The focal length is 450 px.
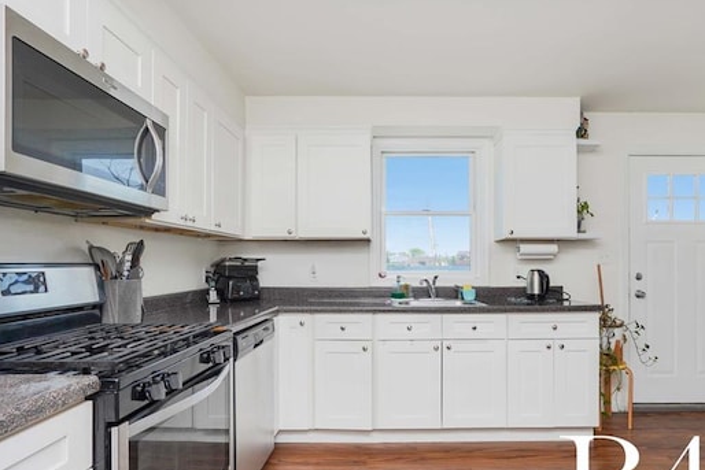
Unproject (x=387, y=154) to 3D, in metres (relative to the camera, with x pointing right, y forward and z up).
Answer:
(0.30, 3.71, 0.67)

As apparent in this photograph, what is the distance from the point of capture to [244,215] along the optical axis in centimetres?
336

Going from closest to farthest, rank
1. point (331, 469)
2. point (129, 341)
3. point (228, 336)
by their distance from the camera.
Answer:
point (129, 341), point (228, 336), point (331, 469)

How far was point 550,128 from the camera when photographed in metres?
3.27

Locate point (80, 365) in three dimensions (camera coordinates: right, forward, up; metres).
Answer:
(-0.69, 1.18, -0.33)

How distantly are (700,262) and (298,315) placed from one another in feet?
10.7

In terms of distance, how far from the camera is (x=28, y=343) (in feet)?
4.97

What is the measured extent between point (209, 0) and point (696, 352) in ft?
13.9

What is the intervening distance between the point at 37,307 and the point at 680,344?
424 centimetres

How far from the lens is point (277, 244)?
363cm

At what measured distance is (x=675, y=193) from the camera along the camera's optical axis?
351 centimetres

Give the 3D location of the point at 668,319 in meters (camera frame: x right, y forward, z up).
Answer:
(2.59, 3.45, -0.70)

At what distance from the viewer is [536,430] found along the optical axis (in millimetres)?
2862

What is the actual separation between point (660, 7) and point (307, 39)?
1789mm

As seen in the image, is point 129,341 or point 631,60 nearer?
point 129,341

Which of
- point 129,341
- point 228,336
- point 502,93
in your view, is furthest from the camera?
point 502,93

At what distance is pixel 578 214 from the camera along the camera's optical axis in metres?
3.39

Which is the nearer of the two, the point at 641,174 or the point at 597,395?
the point at 597,395

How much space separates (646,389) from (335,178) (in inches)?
119

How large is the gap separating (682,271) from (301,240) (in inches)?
123

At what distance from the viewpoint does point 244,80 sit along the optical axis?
3.15m

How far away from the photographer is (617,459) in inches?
101

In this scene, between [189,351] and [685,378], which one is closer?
[189,351]
